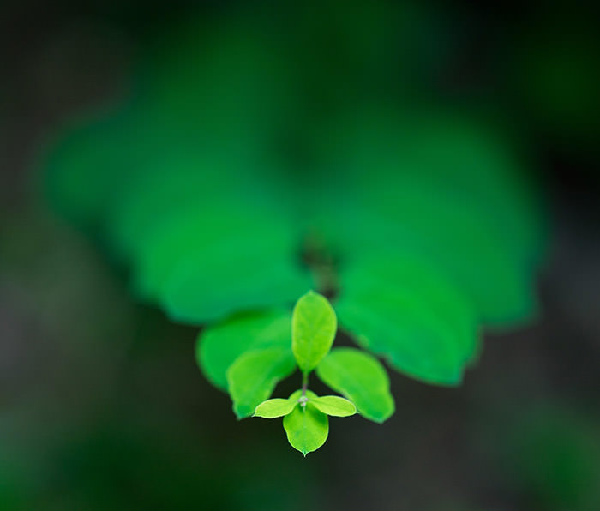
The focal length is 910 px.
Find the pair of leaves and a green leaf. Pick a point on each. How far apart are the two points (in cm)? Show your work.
Pair of leaves: at (306, 417), depth ≈ 18.2 cm
Green leaf: at (409, 317), depth ≈ 22.6 cm
Difference across the image ≈ 3.1 cm
Depth difference = 22.6 − 18.2 = 4.4 cm
Straight-line distance = √(difference across the image² + depth difference²) = √(3.1² + 4.4²) = 5.4 cm
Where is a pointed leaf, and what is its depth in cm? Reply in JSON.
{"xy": [240, 340], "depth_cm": 21.9}
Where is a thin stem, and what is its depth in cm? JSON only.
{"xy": [303, 390], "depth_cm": 18.6}
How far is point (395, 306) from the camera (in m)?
0.228
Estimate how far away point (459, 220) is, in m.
0.309
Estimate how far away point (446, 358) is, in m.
0.218
